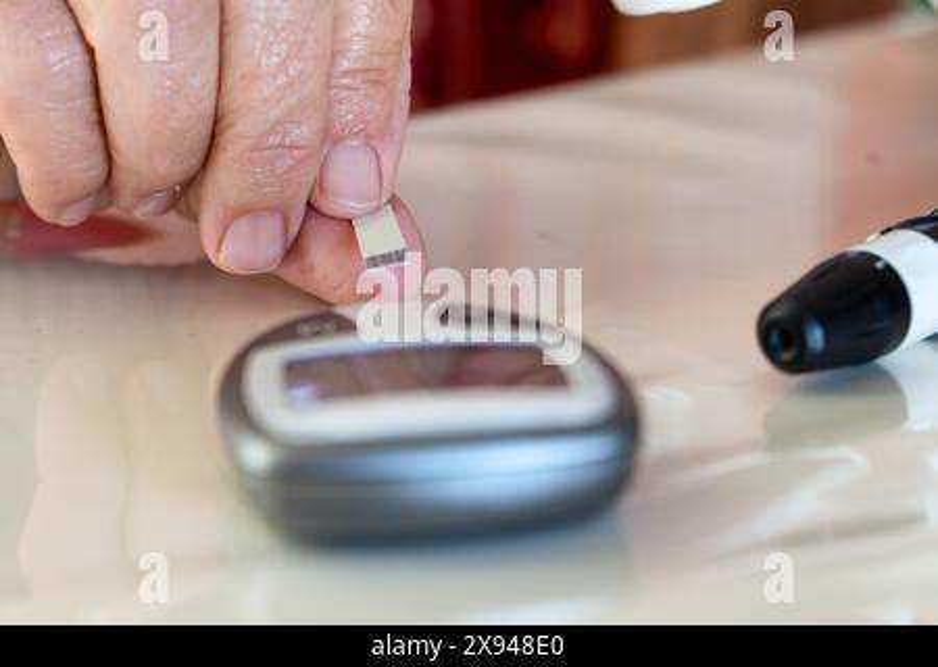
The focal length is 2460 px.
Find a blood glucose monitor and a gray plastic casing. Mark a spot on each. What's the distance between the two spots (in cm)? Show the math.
Blood glucose monitor: at (424, 432), depth ≈ 32.4 cm
Gray plastic casing: at (424, 467), depth ≈ 32.1 cm
Offset across the image ≈ 0.5 cm
Depth offset = 32.4 − 32.1 = 0.3 cm
Total distance = √(offset across the image² + depth offset²) = √(0.5² + 0.3²) = 0.6 cm
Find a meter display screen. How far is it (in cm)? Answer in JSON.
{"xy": [417, 372], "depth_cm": 33.9}
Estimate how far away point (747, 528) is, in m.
0.349
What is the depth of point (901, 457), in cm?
37.1
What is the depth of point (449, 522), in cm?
32.8
